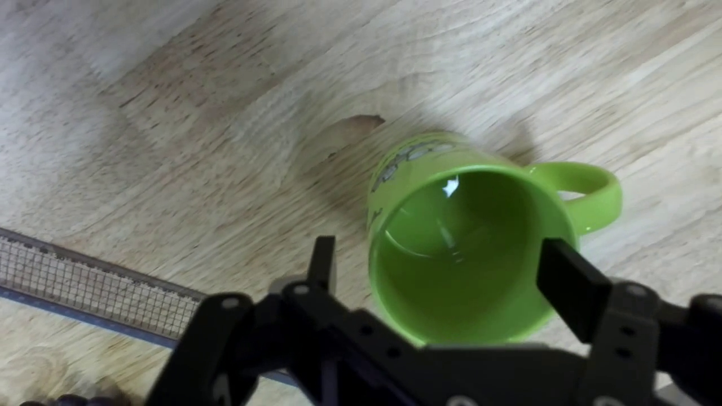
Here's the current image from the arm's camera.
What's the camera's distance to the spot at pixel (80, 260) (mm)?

That's 270 mm.

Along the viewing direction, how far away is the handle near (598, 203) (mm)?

Its depth is about 193 mm.

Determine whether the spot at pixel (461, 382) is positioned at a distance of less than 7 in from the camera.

yes

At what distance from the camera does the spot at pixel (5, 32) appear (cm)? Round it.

Looks like 23 cm.

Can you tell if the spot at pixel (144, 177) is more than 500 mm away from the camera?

no

